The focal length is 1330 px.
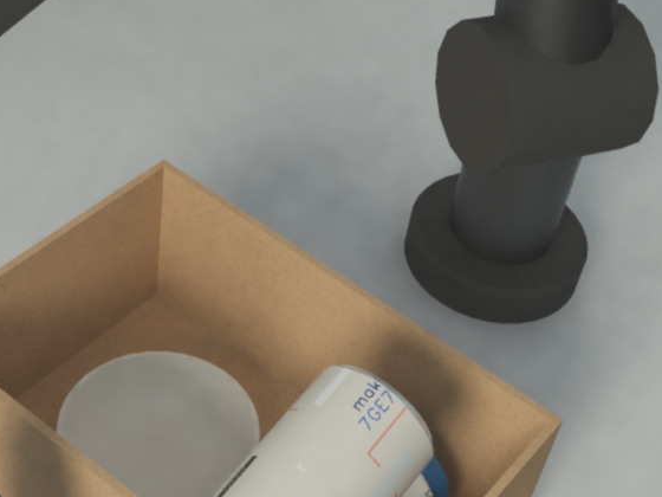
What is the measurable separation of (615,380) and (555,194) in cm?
13.8

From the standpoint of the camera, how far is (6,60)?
3.556 feet

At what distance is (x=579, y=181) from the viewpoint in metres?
1.071

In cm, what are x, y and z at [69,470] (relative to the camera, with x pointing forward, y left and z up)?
(68.4, 13.5, -11.4)

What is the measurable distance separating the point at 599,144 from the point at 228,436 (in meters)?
0.305

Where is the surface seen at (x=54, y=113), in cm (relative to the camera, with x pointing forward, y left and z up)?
(104.6, 21.7, 10.7)

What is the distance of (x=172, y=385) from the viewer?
2.777 ft

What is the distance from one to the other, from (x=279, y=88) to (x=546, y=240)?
0.944 ft

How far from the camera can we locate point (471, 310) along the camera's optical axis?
938mm

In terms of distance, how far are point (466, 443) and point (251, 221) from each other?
186 millimetres

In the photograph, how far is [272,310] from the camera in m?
0.843

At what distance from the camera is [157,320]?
90.1 cm

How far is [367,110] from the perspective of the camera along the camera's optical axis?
1.100 metres

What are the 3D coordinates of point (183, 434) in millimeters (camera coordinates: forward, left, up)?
(831, 92, -117)

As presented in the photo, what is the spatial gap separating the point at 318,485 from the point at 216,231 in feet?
0.785

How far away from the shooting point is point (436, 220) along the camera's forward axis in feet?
3.160

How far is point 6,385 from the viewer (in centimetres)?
82.0
